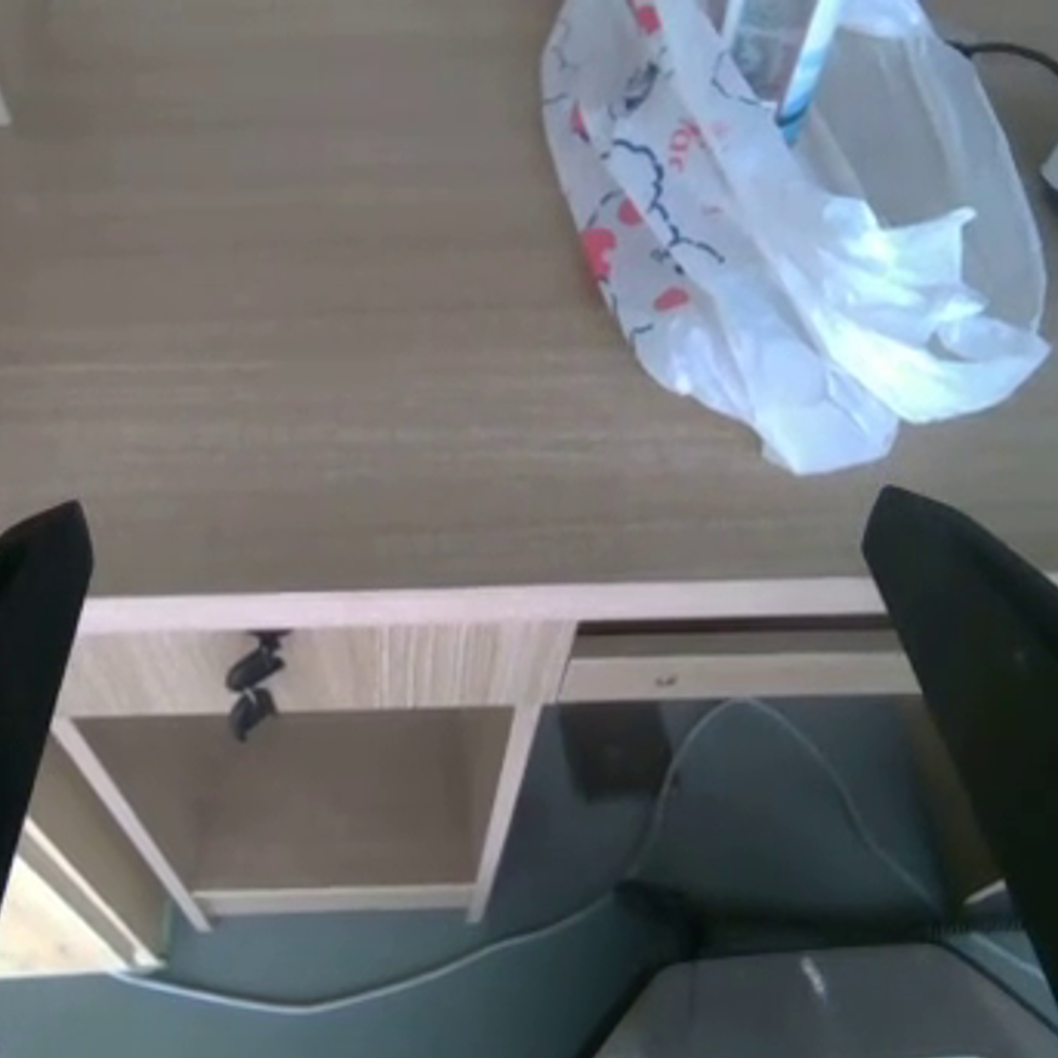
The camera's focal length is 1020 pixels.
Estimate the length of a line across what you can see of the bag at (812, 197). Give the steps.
Actual span ≈ 21.9 cm
Opposite edges: (597, 275), (1000, 129)
Span in the image = sqrt((1000 - 597)^2 + (275 - 129)^2) = 429 px
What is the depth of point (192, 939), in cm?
101.1
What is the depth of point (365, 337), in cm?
49.2
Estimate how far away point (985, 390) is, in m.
0.395
